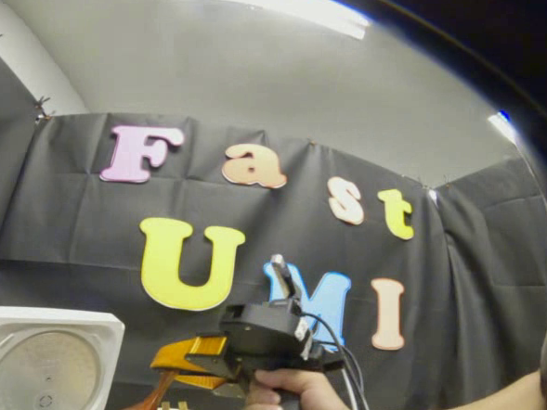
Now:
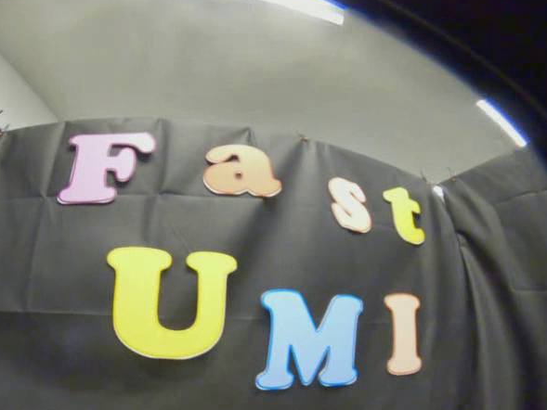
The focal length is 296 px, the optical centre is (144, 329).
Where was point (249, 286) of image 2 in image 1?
[254, 257]
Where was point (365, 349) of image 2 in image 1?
[352, 321]
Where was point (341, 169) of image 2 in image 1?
[341, 170]
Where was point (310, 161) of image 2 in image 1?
[314, 162]
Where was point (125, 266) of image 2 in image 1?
[154, 233]
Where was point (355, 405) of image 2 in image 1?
[343, 370]
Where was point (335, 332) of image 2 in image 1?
[326, 303]
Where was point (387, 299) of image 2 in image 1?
[374, 282]
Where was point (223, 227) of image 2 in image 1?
[236, 209]
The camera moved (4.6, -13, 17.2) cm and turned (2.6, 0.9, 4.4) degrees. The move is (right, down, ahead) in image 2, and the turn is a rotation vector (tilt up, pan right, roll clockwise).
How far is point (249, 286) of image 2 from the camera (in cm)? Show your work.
Match in image 1: (254, 257)
Lens distortion: too large to triangulate
Estimated depth ≈ 81.6 cm
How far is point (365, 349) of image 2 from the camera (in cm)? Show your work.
Match in image 1: (352, 321)
Lens distortion: too large to triangulate
Estimated depth ≈ 78.1 cm
